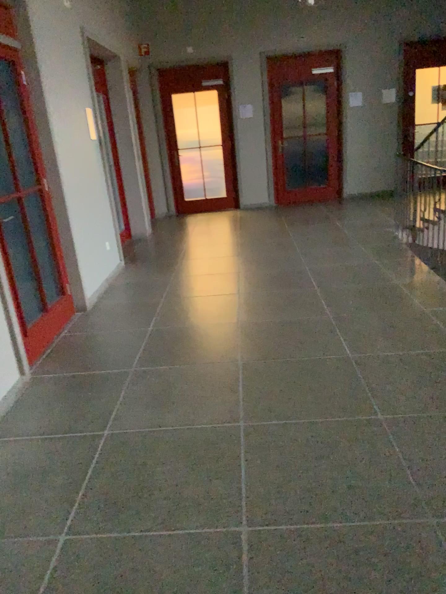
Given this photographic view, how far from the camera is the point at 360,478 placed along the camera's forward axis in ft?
6.64

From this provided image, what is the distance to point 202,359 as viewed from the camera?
320 centimetres

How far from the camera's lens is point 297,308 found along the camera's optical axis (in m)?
3.88

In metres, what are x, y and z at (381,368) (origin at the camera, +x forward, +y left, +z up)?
(2.88, -0.93, -0.46)

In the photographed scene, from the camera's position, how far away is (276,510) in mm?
1898

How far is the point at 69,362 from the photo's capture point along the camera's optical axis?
331cm

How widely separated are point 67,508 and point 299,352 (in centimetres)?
169

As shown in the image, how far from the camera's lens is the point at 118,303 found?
4383mm

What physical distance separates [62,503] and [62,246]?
2412 millimetres

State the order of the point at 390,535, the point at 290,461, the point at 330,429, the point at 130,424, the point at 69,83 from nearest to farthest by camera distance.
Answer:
the point at 390,535, the point at 290,461, the point at 330,429, the point at 130,424, the point at 69,83

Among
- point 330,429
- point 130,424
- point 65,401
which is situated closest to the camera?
point 330,429

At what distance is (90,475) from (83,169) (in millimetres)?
3260

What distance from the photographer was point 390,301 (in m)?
3.87

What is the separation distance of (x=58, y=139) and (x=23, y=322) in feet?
5.55

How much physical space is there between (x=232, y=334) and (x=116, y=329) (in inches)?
37.0

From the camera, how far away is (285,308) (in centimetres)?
391

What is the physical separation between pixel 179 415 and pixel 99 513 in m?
0.72

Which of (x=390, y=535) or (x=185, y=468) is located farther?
(x=185, y=468)

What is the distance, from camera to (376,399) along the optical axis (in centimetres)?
258

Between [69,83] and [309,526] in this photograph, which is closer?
[309,526]

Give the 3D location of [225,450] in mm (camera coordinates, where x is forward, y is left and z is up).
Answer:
(2285, -16, -742)

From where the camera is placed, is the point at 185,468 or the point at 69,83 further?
the point at 69,83

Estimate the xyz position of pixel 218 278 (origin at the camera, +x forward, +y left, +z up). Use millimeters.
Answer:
(4809, 35, 118)
